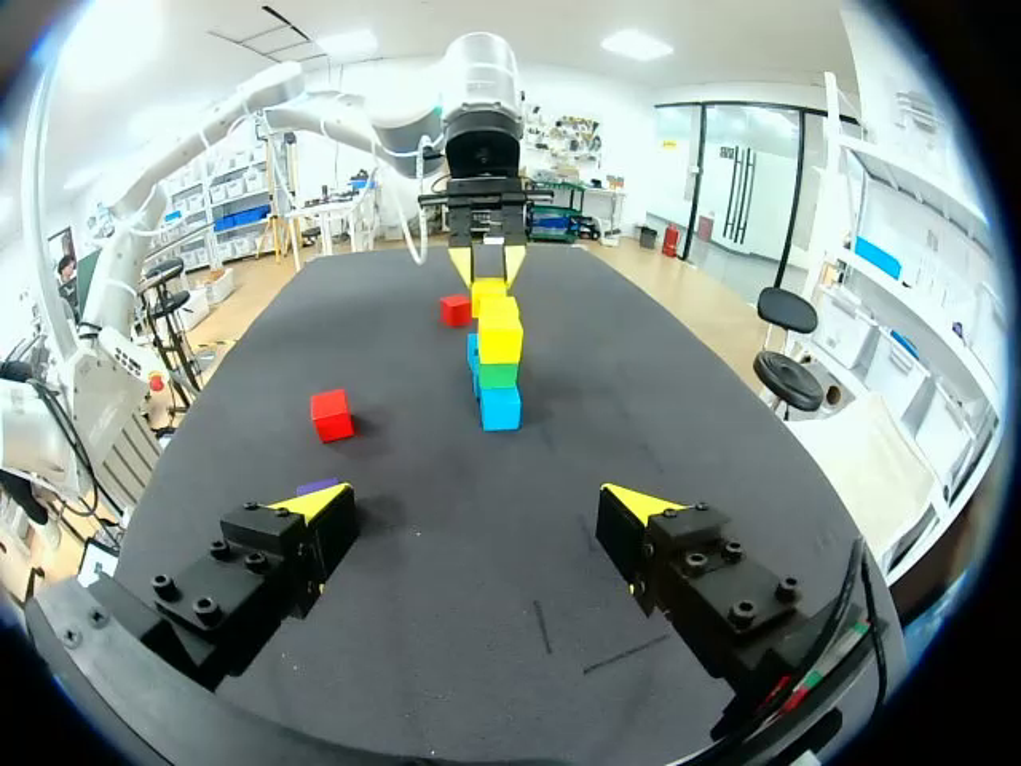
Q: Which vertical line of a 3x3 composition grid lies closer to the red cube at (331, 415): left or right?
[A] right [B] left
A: B
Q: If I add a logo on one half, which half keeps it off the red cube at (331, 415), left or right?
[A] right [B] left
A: A
